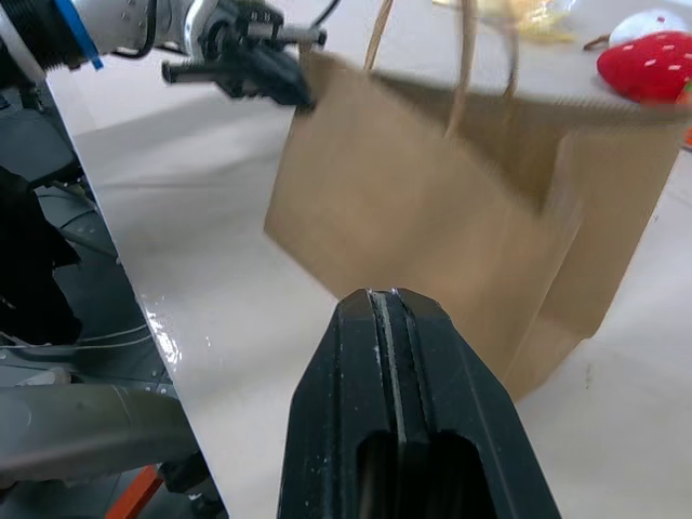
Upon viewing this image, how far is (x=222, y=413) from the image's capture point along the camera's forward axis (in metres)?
0.235

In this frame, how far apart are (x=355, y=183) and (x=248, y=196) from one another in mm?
134

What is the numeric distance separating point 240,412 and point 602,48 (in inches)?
22.86

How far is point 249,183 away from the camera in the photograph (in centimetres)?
36.3

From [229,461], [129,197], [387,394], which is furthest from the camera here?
[129,197]

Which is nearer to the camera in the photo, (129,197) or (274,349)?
(274,349)

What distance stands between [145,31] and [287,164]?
0.137 meters

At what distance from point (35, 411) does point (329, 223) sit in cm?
33.2

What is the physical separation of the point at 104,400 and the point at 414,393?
0.489m

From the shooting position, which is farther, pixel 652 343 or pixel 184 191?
pixel 184 191

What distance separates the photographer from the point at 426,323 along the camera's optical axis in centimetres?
7.3

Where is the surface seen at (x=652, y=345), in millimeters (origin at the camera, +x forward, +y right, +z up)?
(250, 183, -51)

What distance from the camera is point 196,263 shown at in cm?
30.7

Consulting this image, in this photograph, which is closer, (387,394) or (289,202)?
(387,394)

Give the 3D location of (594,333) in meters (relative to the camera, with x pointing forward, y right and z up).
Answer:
(0.252, 0.150, -0.044)

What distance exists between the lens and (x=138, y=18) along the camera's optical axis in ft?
0.932

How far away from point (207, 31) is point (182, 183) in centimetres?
13.3

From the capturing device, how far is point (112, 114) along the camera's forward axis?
446mm

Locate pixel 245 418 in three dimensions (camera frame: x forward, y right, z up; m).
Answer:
(0.232, -0.052, -0.087)

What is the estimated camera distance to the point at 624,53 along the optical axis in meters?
0.430

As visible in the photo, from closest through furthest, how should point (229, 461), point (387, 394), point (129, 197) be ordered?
point (387, 394) → point (229, 461) → point (129, 197)

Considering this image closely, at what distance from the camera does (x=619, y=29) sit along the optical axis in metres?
0.486

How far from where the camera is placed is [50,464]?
373 millimetres
